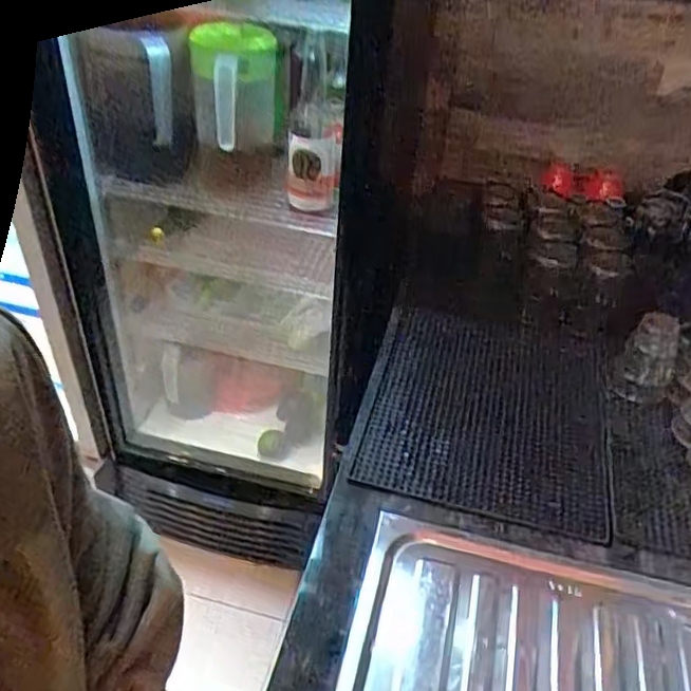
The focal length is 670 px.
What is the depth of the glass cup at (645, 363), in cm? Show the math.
Opposite edges: (658, 311), (635, 402)
Actual span ~ 12.6 cm
Span in the image = sqrt((658 - 635)**2 + (402 - 311)**2) = 94 px
Distance from the camera = focal length * actual span / span in the image = 670 * 12.6 / 94 = 89.8 cm
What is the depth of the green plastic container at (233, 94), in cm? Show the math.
Opposite edges: (231, 20), (231, 152)
Actual span ~ 19.7 cm
Span in the image = 152 - 20 = 132 px
Distance from the camera = focal length * actual span / span in the image = 670 * 19.7 / 132 = 100.0 cm
